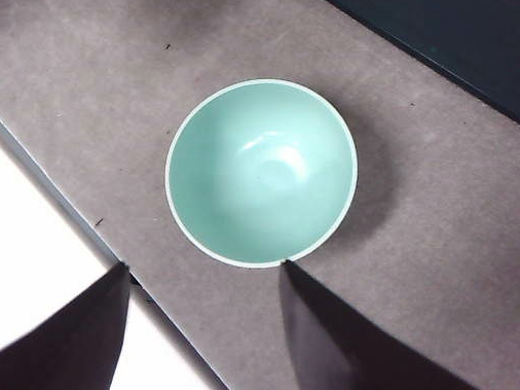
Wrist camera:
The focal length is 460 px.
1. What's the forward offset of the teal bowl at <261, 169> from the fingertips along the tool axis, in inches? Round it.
8 in
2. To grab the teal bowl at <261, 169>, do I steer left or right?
right
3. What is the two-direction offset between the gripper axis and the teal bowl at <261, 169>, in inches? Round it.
right: 2 in; down: 2 in
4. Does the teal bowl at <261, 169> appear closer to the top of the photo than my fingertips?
yes
